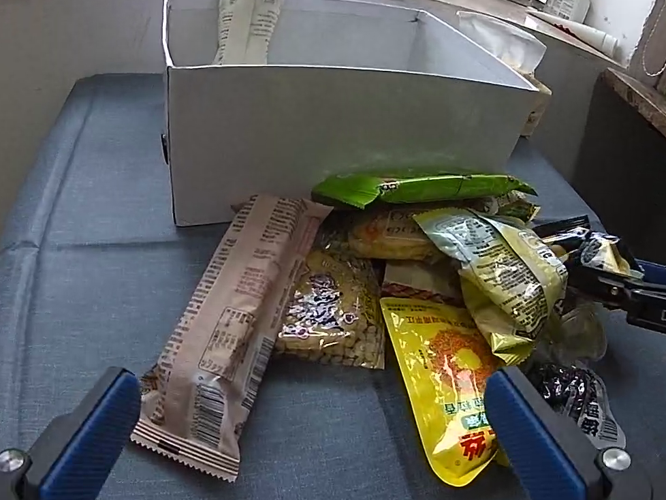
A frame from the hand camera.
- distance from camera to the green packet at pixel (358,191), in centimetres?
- Roughly 24.7 centimetres.
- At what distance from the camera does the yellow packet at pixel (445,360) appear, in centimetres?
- Roughly 22.2 centimetres.
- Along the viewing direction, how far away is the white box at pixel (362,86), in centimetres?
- Roughly 24.7 centimetres.
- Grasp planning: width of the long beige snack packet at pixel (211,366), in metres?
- Roughly 0.047 metres.
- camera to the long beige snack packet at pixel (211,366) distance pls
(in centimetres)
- Roughly 18.5 centimetres.
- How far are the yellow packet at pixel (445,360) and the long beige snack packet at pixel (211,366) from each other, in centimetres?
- Roughly 12.7 centimetres.
